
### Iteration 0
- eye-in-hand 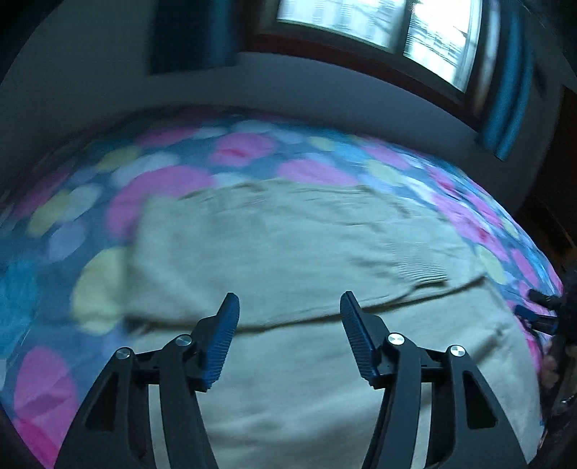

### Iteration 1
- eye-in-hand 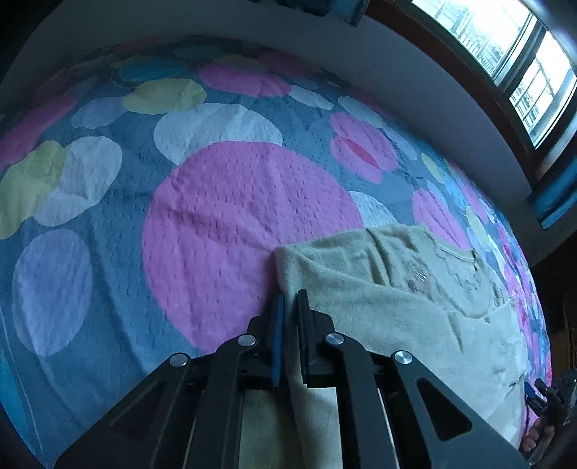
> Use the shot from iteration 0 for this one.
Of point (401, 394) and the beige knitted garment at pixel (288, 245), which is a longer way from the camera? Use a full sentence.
Of point (401, 394) and the beige knitted garment at pixel (288, 245), the one sitting further away is the beige knitted garment at pixel (288, 245).

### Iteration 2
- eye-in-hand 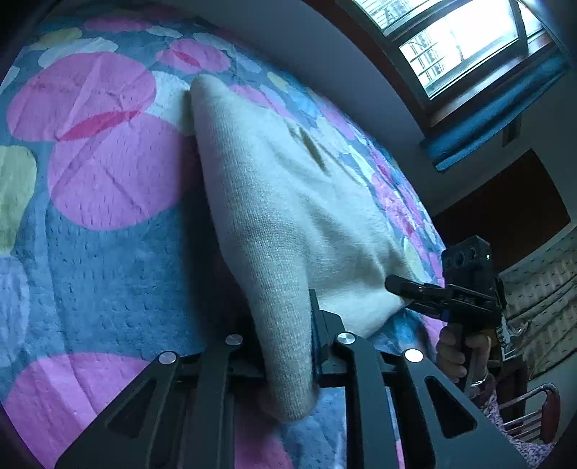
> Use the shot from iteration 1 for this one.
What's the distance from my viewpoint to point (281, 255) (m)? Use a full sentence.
Point (281, 255) is at a depth of 0.128 m.

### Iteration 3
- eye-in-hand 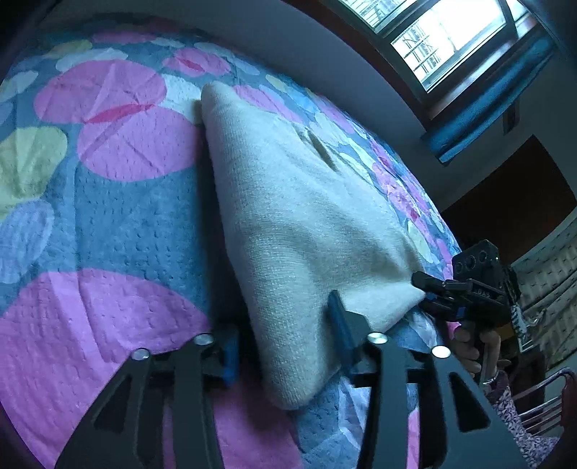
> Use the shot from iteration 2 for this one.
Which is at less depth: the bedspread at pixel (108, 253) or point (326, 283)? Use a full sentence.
The nearer to the camera, of the bedspread at pixel (108, 253) and point (326, 283), is the bedspread at pixel (108, 253).
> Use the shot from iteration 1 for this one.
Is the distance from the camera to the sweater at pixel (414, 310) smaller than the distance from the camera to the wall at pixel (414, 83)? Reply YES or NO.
YES
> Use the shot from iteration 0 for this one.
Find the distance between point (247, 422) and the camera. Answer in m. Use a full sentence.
From where the picture was taken, point (247, 422) is about 0.098 m away.
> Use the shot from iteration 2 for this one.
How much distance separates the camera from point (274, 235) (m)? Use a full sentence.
By my estimate, point (274, 235) is 0.094 m from the camera.
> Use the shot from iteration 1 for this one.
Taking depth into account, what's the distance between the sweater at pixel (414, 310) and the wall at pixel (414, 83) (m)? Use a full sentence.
The distance of the sweater at pixel (414, 310) from the wall at pixel (414, 83) is about 0.593 m.
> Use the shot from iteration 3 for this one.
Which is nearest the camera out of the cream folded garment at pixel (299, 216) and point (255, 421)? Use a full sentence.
Of the cream folded garment at pixel (299, 216) and point (255, 421), the one in front from the camera's view is point (255, 421).
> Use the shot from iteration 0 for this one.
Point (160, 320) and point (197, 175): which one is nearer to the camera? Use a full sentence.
Of point (160, 320) and point (197, 175), the one in front from the camera's view is point (160, 320).
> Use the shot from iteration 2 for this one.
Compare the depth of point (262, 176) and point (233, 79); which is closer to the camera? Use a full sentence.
Between point (262, 176) and point (233, 79), the lens is nearest to point (262, 176).
